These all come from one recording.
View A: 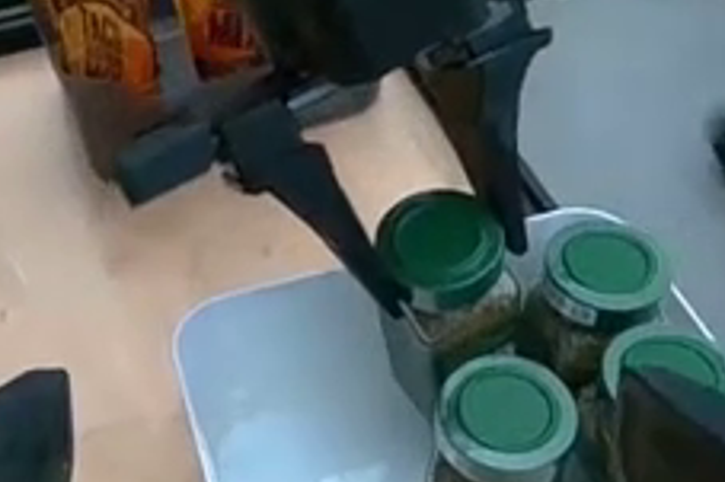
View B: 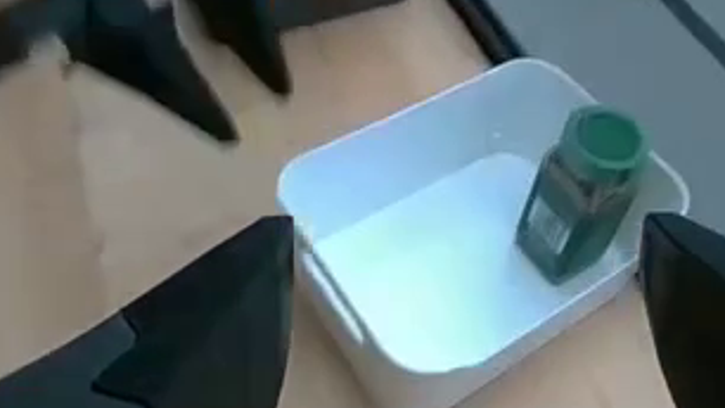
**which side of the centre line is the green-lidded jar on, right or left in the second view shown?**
right

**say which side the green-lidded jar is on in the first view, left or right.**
right

